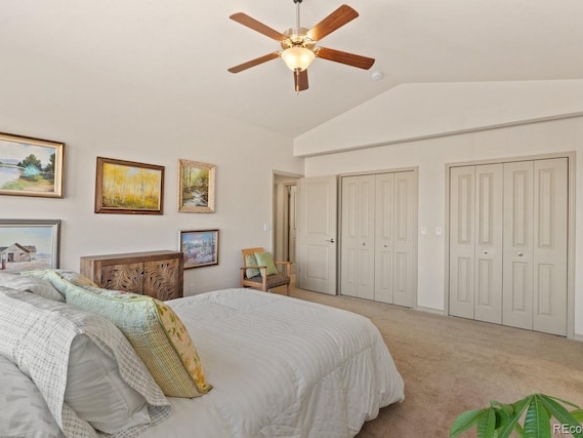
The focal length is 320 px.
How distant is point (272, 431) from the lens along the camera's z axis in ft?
4.06

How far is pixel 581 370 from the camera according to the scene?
2712 mm

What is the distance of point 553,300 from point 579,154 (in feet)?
5.28

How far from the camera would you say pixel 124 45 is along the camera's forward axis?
281 centimetres

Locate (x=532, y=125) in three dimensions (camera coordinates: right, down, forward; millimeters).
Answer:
(2779, -1078, 3699)

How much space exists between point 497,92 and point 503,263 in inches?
78.7

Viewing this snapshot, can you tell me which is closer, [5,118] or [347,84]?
[5,118]

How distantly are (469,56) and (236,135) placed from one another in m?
2.97

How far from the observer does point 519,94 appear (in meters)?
3.56

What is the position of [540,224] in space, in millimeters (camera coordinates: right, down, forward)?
(2832, 57, 3646)

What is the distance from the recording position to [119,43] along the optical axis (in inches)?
109

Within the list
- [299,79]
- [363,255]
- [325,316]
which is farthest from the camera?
[363,255]

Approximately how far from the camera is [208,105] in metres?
4.10

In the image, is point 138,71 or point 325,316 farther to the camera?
point 138,71

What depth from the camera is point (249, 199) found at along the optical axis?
4.85 metres

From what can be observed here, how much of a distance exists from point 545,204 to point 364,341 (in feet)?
10.3

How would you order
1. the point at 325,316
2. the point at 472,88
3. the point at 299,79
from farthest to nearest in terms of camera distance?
the point at 472,88 → the point at 299,79 → the point at 325,316

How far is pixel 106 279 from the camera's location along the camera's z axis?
292 cm

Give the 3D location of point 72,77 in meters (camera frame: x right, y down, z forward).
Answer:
(-2.08, -1.34, 3.02)

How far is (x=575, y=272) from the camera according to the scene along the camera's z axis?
11.3 ft

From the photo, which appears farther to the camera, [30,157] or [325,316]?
[30,157]

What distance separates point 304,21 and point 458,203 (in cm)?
293

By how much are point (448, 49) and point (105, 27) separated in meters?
3.04
